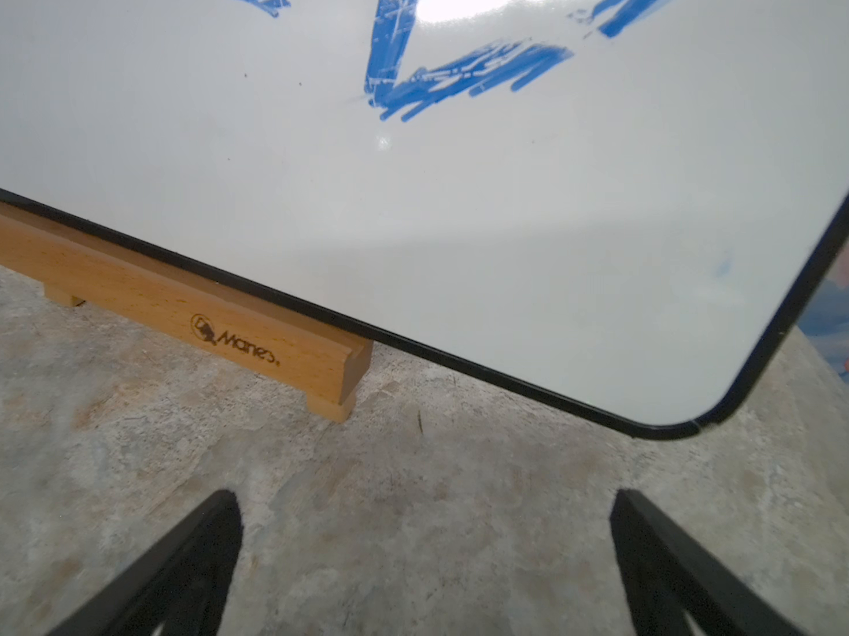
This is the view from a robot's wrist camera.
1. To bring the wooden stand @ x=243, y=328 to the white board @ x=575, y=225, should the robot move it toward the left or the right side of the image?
Right.
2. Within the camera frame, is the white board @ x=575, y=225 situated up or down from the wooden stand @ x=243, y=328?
Up.
